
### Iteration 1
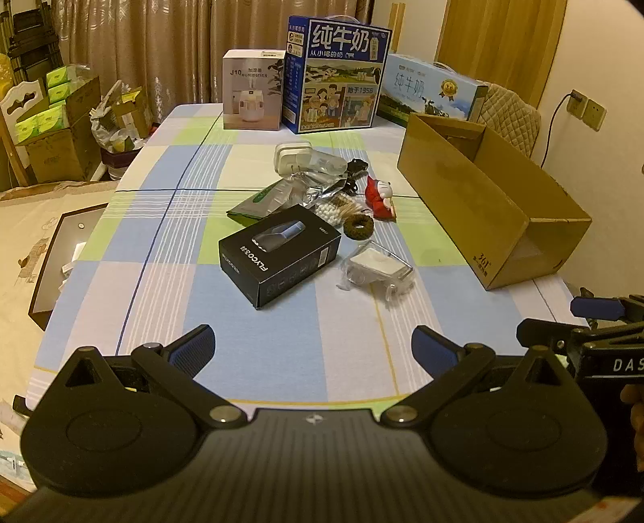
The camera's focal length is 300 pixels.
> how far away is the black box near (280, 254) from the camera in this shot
12.7 in.

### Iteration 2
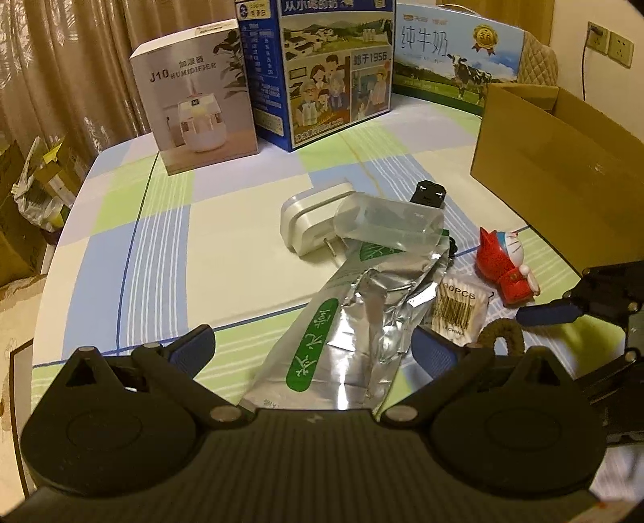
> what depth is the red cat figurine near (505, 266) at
8.2 in.
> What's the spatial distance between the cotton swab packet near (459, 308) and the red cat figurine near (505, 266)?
2.2 in.
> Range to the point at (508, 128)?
10.0 in.

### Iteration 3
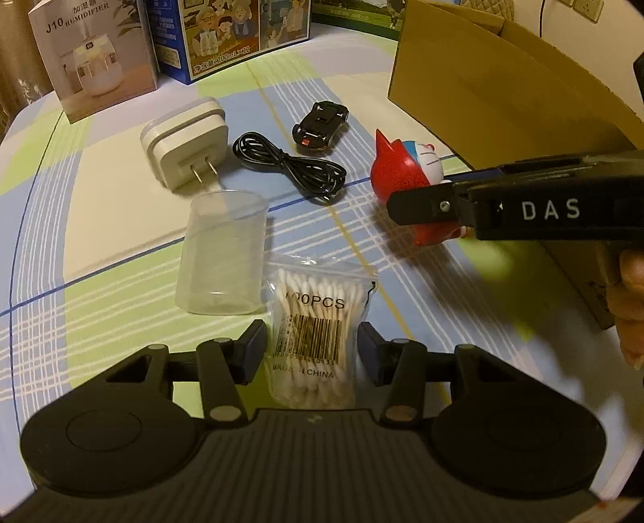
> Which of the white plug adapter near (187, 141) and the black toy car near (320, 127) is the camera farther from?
The black toy car.
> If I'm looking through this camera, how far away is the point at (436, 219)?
5.1 in.
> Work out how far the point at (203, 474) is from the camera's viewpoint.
1.6 in.
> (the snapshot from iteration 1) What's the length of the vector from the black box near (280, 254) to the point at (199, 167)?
12.3 in.

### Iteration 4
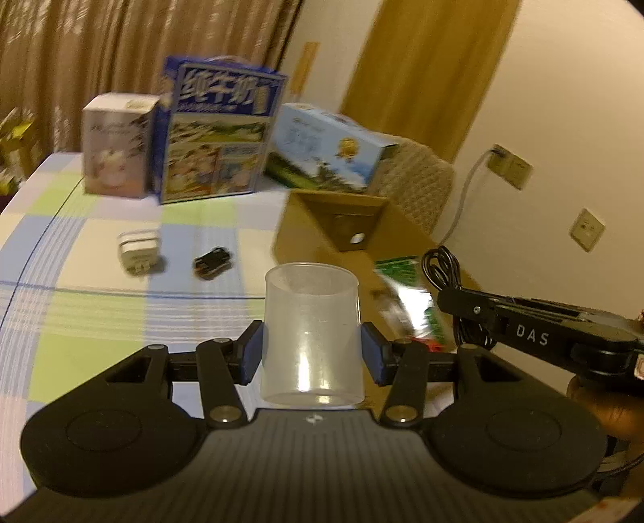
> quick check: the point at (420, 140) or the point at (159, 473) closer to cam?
The point at (159, 473).
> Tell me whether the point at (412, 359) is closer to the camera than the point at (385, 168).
Yep.
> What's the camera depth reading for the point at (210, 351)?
3.7 in.
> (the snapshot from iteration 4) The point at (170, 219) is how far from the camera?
19.7 in.
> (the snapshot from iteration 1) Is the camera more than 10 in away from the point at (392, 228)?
Yep.

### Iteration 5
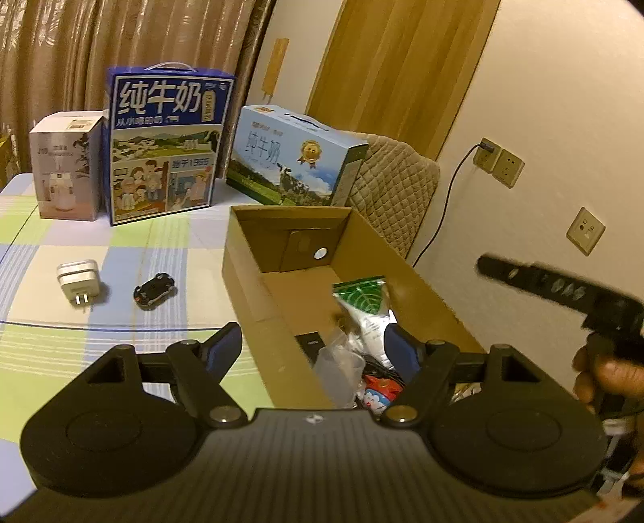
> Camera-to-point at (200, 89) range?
16.8 in.
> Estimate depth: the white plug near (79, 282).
11.7 in.
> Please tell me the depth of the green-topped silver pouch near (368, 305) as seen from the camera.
15.4 in.
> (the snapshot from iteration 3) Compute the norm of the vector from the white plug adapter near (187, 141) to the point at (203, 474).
7.4 in.
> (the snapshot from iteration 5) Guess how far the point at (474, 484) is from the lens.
1.4 in.
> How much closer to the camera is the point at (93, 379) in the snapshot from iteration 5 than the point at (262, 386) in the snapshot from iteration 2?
4.5 in.
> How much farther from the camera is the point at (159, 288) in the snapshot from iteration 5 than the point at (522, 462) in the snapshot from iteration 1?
13.5 in.
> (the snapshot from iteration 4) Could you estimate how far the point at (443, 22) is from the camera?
24.4 in.
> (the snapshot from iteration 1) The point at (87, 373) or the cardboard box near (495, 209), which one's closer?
The point at (87, 373).
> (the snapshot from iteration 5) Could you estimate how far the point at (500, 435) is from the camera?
1.8 in.
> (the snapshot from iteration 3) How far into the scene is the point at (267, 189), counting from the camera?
8.7 in.
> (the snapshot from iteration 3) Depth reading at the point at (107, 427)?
1.8 in.
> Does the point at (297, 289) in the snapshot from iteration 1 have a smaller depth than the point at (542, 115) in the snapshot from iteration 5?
Yep.
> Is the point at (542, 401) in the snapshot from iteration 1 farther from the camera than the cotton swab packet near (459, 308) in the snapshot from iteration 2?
Nope.
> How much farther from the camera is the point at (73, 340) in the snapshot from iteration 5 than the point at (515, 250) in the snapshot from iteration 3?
2.9 in.
